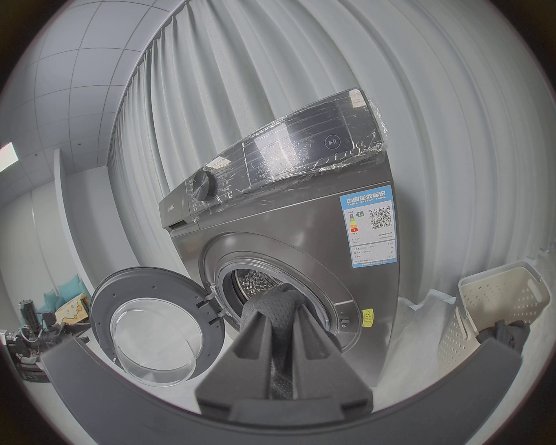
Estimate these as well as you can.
viewer distance to the surface at (285, 83): 20.0 inches
viewer distance to the surface at (247, 172): 8.9 inches
sensor-to-surface at (344, 268) distance: 8.5 inches
farther from viewpoint the surface at (220, 209) vs the surface at (416, 196): the surface at (416, 196)
measured depth of the surface at (164, 243): 55.6 inches
Distance (the surface at (344, 268), the surface at (416, 196)): 20.5 inches
straight-line distance the surface at (164, 243) to the surface at (285, 83): 70.2 inches
the surface at (247, 172) ↔ the surface at (365, 231) distance: 7.5 inches
